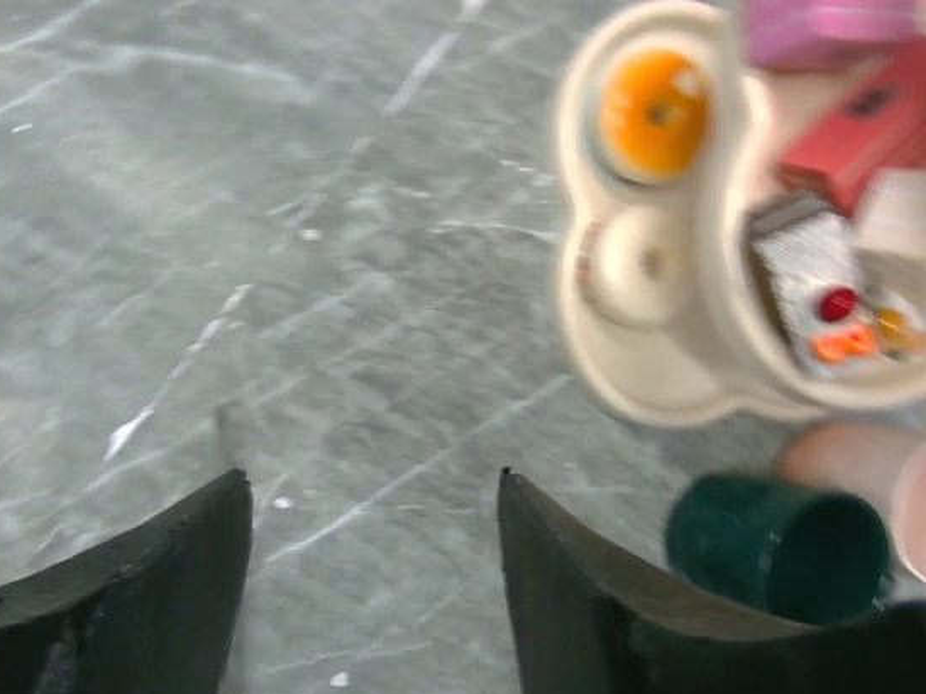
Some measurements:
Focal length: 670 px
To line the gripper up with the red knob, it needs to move 15.7 centimetres right.
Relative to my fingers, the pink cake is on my right.
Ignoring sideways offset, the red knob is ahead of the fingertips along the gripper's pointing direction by 9.2 centimetres.
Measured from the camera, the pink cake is 23.4 centimetres away.
